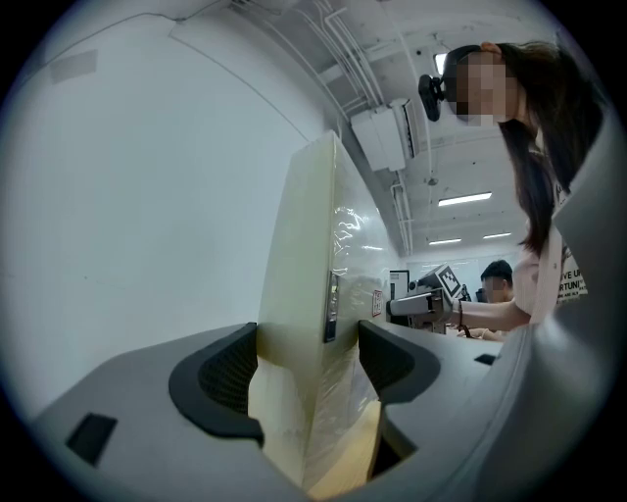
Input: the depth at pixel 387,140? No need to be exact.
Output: ~150 centimeters
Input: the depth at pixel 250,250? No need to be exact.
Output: ~58 centimeters
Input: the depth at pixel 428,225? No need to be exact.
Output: ~464 centimeters
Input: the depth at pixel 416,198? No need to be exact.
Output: ~366 centimeters
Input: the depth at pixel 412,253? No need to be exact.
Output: ~561 centimeters
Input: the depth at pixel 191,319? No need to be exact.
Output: ~37 centimeters
